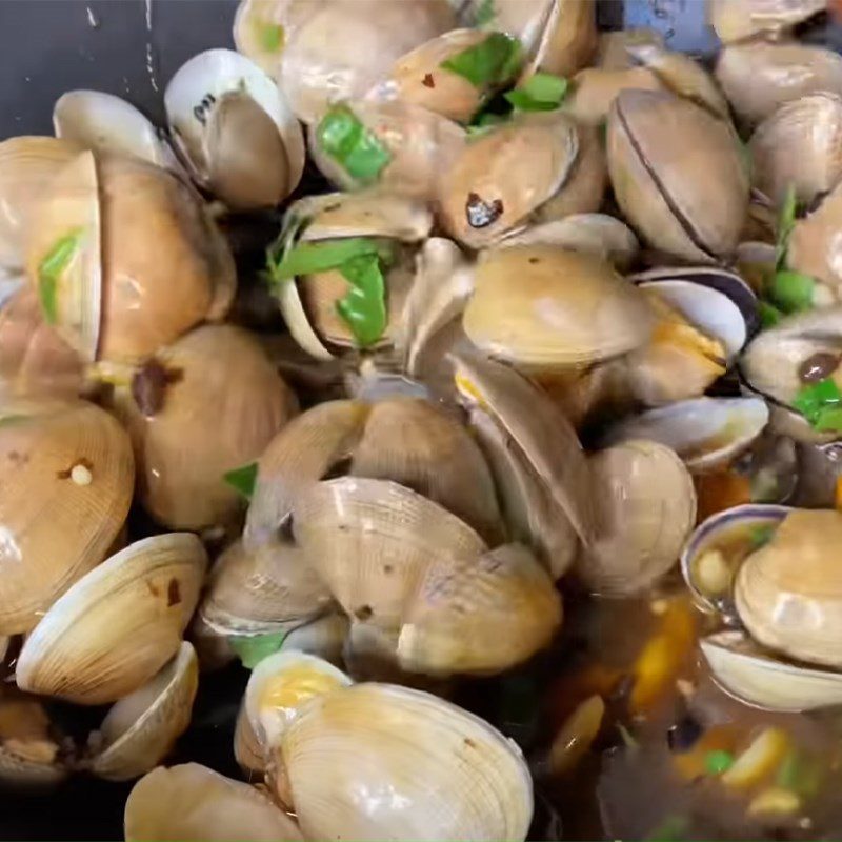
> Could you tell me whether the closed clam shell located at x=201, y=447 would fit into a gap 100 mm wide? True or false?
True
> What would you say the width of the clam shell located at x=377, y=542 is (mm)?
33 mm
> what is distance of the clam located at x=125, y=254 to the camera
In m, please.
0.349 m
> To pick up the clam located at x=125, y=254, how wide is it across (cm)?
3.9 cm
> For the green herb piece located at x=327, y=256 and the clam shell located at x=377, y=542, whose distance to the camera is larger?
The green herb piece
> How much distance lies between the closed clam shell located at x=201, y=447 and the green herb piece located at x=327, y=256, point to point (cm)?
4.9 cm
